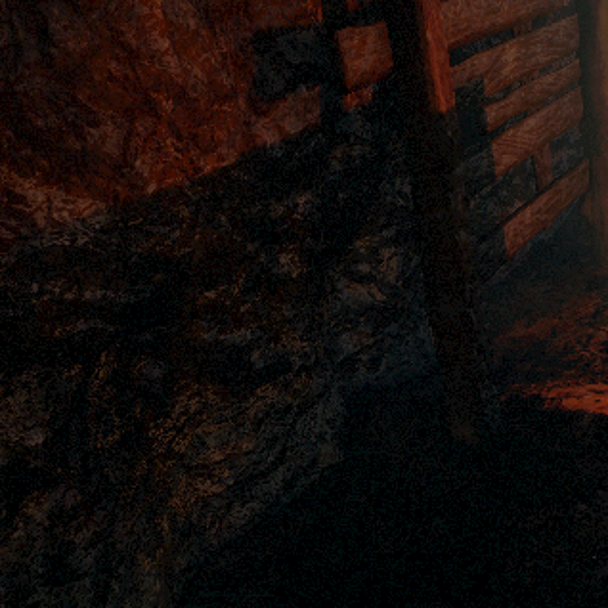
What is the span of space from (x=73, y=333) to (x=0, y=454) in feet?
1.97

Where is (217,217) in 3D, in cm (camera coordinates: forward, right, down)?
(300, -43, -40)

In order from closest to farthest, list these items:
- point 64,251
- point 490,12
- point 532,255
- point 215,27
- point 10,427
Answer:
point 10,427
point 64,251
point 215,27
point 490,12
point 532,255

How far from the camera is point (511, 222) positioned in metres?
4.34

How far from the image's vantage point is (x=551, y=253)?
6256mm

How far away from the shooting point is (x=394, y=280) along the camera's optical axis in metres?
4.57

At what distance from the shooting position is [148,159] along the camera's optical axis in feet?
8.76

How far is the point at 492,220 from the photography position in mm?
5798

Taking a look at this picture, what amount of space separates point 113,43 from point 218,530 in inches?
101

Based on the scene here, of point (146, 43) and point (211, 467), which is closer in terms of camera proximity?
point (146, 43)

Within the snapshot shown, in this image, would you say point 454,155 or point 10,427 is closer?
point 10,427

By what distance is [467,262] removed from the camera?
3512mm

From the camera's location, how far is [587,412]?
12.6 feet

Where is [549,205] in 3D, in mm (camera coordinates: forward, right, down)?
(4829, 1726, -653)

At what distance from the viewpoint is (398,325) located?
15.4ft

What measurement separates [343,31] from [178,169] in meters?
0.93

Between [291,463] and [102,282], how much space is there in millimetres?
1764

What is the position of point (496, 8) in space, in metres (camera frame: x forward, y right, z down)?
(4.04, 1.07, -1.66)

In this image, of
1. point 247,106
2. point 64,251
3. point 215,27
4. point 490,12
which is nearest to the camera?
point 64,251

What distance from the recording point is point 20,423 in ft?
7.67

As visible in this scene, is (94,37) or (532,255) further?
(532,255)

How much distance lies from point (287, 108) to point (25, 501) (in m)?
2.27

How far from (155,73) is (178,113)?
181 millimetres
